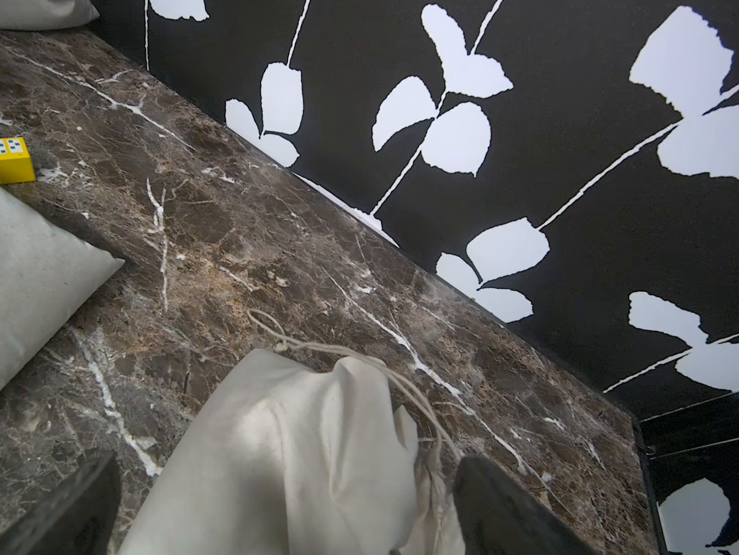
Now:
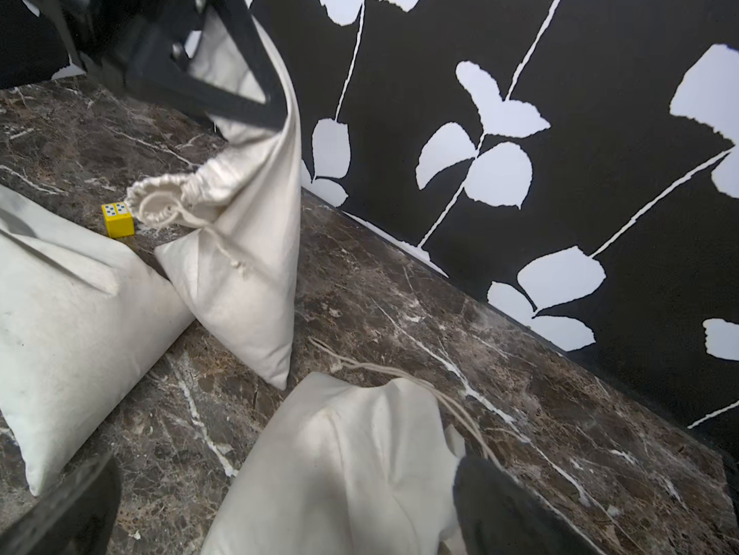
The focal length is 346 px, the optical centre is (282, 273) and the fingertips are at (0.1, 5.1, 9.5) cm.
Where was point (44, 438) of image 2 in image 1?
out of view
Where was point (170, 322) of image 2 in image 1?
[66, 283]
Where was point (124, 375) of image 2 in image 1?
out of view
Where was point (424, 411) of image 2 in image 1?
[374, 395]
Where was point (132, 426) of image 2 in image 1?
[23, 421]
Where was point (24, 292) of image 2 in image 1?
out of view
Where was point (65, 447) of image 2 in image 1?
out of view
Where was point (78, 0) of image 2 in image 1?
out of view
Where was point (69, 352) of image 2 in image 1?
out of view
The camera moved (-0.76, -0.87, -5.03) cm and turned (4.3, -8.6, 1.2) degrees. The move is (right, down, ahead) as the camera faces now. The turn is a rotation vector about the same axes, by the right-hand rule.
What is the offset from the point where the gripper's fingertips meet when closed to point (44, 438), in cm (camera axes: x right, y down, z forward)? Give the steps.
Match in image 1: out of view, so can't triangulate
Depth by eye ≈ 23.5 cm
Right of the camera ≈ -16.2 cm
Down from the camera ≈ 10.4 cm
From the fingertips = (right, down, depth) − fingertips = (-16.2, 10.4, 23.5) − (0.1, 5.1, 9.5) = (-16.3, 5.3, 14.0) cm
Is that point where the fingertips would close? no
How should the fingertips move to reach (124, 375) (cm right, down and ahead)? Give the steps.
Match in image 1: out of view, so can't triangulate
Depth by eye ≈ 27.8 cm
Right of the camera ≈ -12.8 cm
Down from the camera ≈ 7.6 cm
From the fingertips = (right, down, depth) − fingertips = (-12.8, 7.6, 27.8) − (0.1, 5.1, 9.5) = (-12.9, 2.5, 18.3) cm
Is that point where the fingertips would close? no
